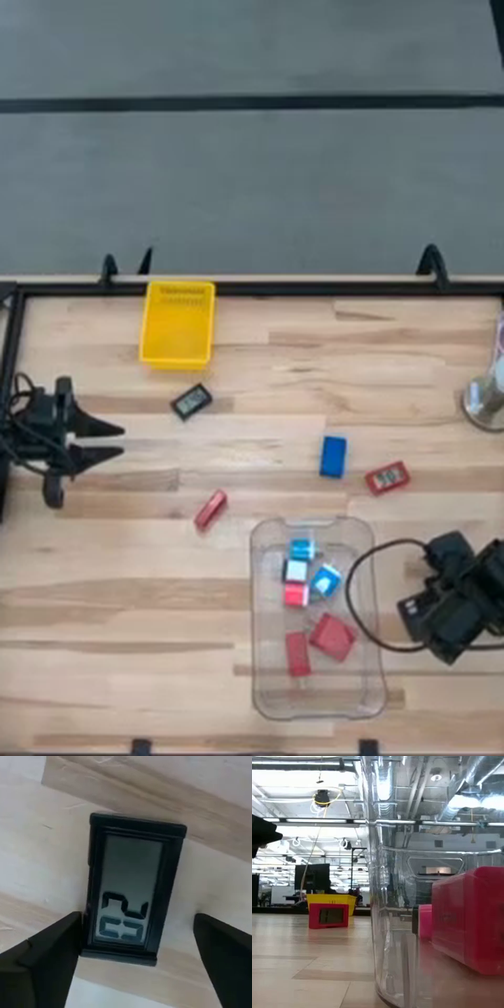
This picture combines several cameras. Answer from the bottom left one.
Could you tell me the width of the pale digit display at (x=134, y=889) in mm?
about 35 mm
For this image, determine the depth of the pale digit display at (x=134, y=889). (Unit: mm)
about 96 mm
